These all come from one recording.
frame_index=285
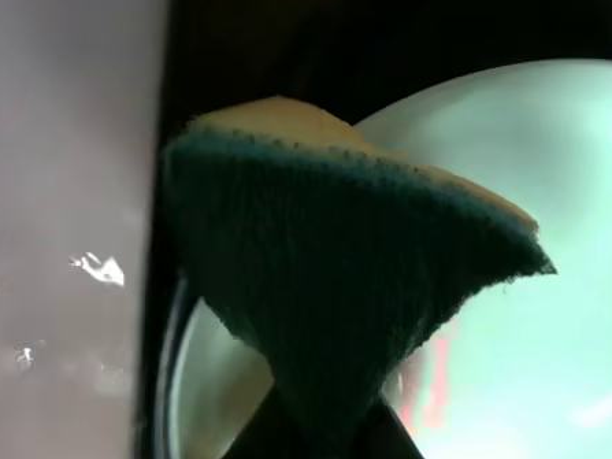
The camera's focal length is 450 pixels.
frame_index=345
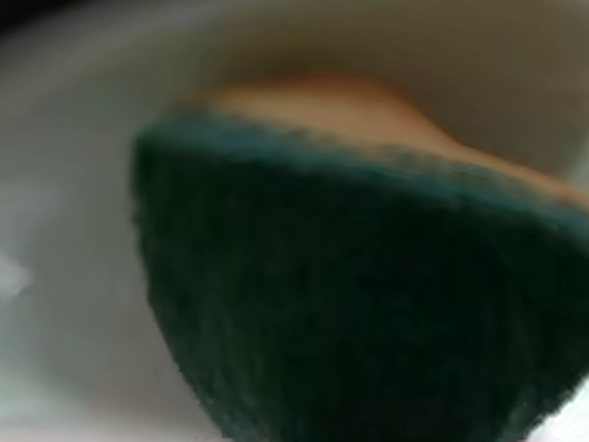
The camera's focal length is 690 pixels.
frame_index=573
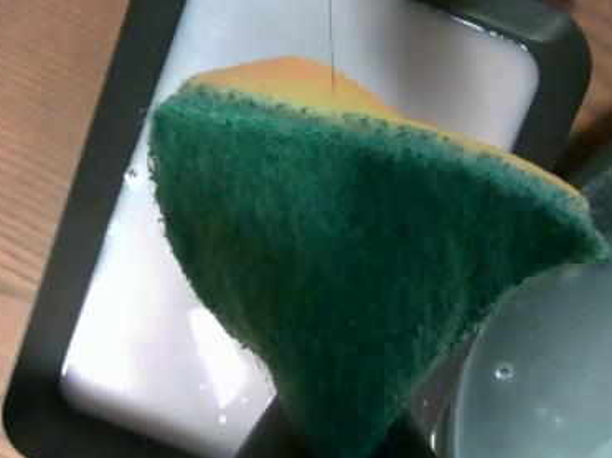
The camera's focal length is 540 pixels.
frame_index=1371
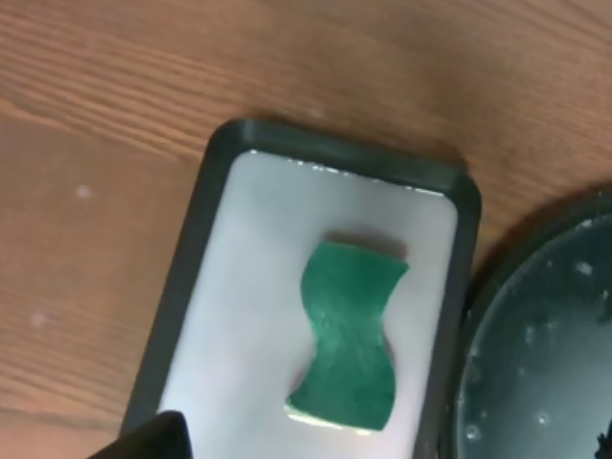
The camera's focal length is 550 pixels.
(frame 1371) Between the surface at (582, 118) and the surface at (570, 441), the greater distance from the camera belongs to the surface at (582, 118).
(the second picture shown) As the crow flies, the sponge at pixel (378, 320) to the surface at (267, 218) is 16 mm.
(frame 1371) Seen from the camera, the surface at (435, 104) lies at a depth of 422 mm.
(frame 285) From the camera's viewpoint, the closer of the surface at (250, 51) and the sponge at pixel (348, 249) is the sponge at pixel (348, 249).
